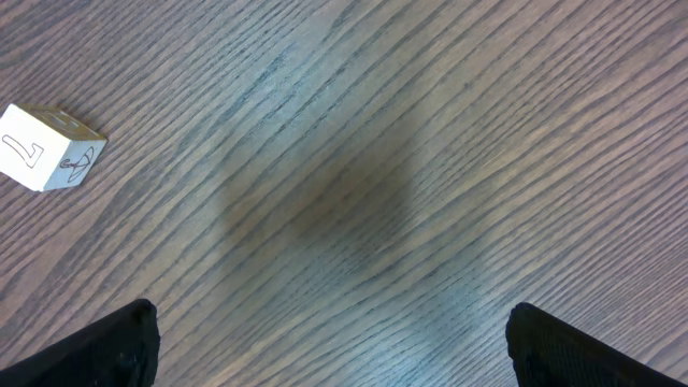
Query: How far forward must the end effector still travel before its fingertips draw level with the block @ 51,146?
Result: About 81 millimetres, forward only.
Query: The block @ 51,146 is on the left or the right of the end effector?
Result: Should be left.
